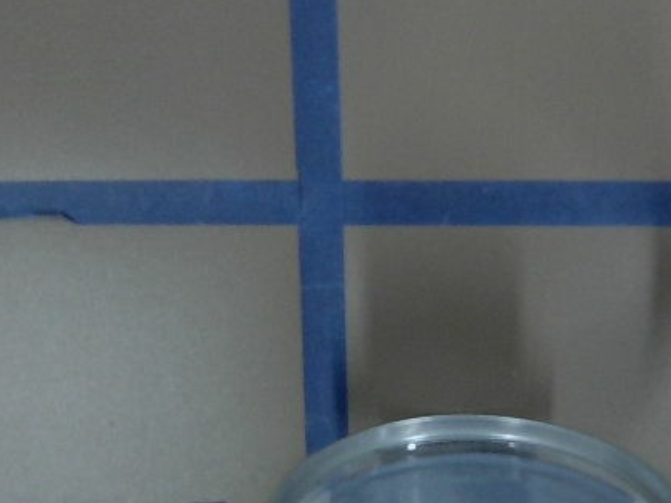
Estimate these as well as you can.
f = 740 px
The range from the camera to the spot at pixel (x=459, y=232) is 164 mm.
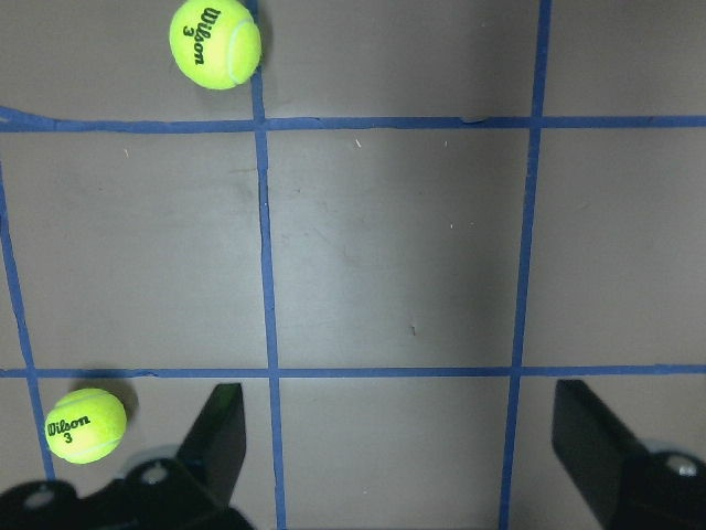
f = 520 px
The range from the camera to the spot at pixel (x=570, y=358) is 506 mm.
